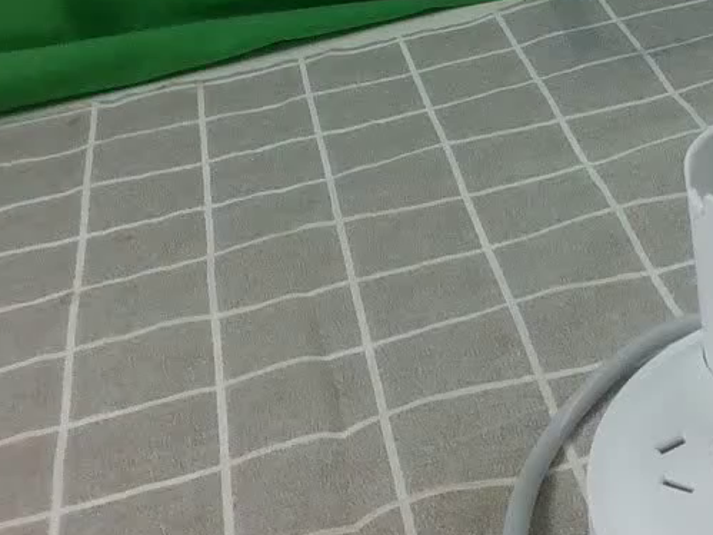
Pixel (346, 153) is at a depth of 52cm.
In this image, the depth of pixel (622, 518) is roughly 29cm.
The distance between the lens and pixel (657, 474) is 29cm.
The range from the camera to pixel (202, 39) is 62cm.
